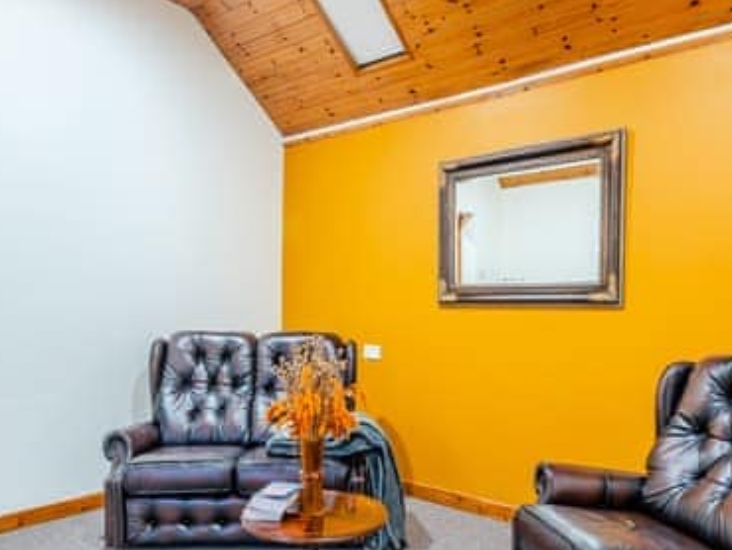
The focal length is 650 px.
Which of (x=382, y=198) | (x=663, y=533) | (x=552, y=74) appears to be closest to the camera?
(x=663, y=533)

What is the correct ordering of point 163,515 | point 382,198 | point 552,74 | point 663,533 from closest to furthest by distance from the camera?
point 663,533
point 163,515
point 552,74
point 382,198

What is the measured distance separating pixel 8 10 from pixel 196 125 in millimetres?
1393

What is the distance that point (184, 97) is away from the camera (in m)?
4.82

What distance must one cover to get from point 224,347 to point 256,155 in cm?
181

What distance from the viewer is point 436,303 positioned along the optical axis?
444 cm

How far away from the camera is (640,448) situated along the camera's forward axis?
3.54m

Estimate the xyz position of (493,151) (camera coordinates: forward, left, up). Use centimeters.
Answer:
(423, -79, 75)

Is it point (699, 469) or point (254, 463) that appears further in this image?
point (254, 463)

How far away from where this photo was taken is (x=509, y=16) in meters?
3.82

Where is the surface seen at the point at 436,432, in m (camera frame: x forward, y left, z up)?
(4.39, -0.47, -1.08)

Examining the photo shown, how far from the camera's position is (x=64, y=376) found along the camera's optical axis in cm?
396

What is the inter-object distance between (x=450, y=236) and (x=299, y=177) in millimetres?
1587

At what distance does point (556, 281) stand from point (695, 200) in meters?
0.82

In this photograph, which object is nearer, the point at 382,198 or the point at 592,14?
the point at 592,14

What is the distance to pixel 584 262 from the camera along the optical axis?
12.6ft

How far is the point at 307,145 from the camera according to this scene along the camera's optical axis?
5359 mm

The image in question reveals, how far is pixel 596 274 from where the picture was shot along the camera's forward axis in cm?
377

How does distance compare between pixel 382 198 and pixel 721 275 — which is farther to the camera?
pixel 382 198

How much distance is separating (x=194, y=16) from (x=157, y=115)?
0.84 metres

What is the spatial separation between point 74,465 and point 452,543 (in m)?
2.40

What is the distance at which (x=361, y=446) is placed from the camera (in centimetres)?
352

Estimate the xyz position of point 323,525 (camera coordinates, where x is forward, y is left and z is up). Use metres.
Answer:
(2.21, 0.15, -0.88)
